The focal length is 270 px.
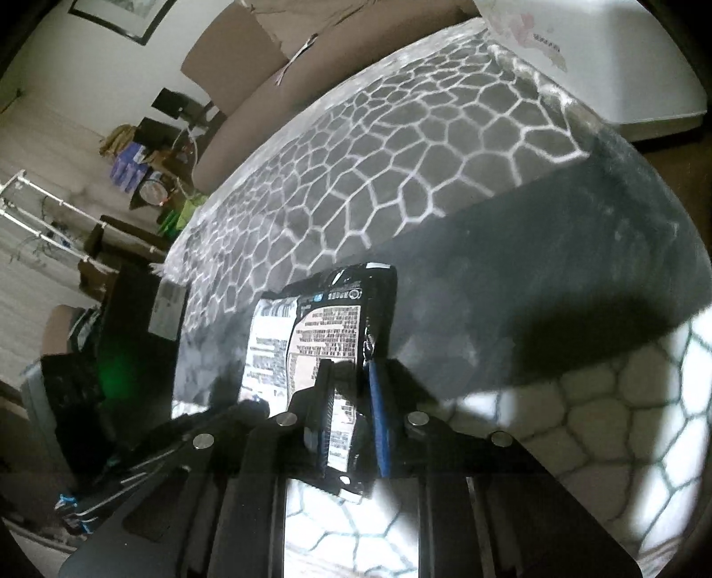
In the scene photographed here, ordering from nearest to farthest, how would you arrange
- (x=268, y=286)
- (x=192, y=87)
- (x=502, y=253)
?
1. (x=502, y=253)
2. (x=268, y=286)
3. (x=192, y=87)

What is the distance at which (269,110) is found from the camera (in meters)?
0.76

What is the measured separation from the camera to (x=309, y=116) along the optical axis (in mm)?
325

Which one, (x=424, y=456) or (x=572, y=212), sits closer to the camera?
(x=424, y=456)

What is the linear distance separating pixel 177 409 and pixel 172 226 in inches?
64.35

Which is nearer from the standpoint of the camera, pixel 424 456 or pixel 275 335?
pixel 424 456

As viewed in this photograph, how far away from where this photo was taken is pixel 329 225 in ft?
0.65

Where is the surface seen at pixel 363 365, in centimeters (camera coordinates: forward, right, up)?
(12.7, 0.7, -3.4)

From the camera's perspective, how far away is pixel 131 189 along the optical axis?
139.3 centimetres

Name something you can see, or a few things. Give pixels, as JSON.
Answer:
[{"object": "sofa", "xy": [249, 58]}]

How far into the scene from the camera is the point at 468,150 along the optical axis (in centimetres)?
14.0

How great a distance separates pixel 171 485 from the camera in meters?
0.05

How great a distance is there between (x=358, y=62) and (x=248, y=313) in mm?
780

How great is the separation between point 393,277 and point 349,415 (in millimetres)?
74

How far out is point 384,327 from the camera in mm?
135

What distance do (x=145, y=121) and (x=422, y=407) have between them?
2123 mm

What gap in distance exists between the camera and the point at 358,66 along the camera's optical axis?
1.936 feet

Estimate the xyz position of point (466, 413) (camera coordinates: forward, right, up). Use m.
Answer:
(0.096, 0.047, -0.048)
